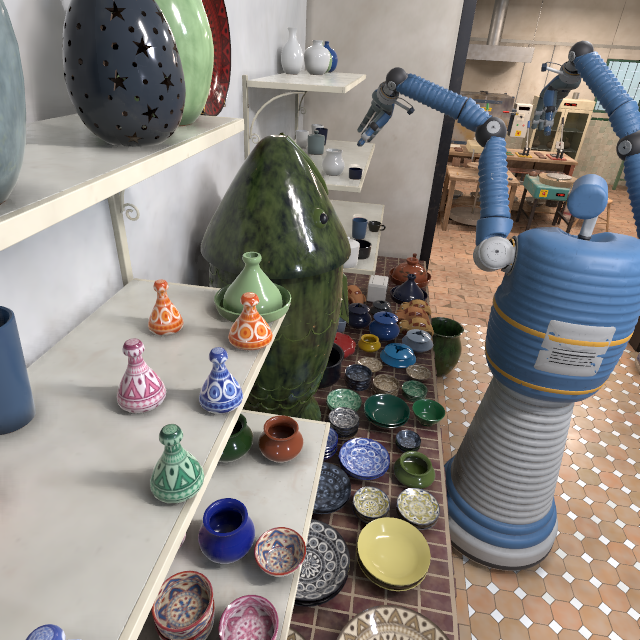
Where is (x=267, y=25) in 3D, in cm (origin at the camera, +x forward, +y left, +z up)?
(222.4, 25.0, 140.2)

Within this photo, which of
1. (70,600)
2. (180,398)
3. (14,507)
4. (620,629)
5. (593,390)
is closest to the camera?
(70,600)

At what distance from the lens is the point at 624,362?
3681mm

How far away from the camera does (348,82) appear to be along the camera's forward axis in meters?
2.170

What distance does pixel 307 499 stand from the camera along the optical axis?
3.815 feet

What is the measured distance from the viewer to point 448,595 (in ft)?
4.711

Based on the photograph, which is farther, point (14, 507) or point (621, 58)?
point (621, 58)

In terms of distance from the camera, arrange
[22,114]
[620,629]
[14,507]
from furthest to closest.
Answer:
[620,629] > [14,507] > [22,114]

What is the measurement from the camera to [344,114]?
3.288m

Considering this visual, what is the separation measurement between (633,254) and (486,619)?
5.133 ft

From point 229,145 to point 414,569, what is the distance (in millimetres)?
1695

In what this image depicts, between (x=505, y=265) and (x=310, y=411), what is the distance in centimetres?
96.5

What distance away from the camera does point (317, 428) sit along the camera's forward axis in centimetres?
137.9

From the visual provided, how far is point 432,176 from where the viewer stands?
3.400 meters

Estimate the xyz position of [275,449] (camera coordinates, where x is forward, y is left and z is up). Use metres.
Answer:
(1.225, 0.117, -0.340)

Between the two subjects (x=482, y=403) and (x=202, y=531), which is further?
(x=482, y=403)

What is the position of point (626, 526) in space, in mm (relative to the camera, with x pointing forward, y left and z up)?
(2381, -1563, -1053)

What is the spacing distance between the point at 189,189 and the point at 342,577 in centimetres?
132.4

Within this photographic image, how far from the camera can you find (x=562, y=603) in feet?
6.655

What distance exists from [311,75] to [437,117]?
110.8 centimetres

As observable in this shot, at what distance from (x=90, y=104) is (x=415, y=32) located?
2951 millimetres

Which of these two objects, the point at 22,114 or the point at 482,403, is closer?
the point at 22,114

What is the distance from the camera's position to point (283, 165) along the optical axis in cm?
142.7
